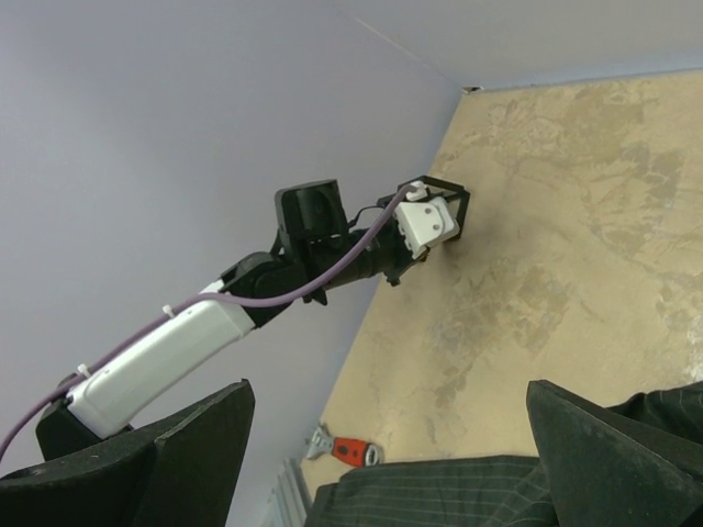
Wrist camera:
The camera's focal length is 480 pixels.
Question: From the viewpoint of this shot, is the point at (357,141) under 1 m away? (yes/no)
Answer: Yes

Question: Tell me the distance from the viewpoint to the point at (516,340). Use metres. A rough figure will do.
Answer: About 0.49 m

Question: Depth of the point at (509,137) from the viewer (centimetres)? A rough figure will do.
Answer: About 62 cm

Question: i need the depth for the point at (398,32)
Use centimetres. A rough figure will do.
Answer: About 70 cm

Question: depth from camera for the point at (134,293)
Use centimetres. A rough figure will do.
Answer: About 73 cm

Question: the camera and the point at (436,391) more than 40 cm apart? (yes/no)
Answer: Yes

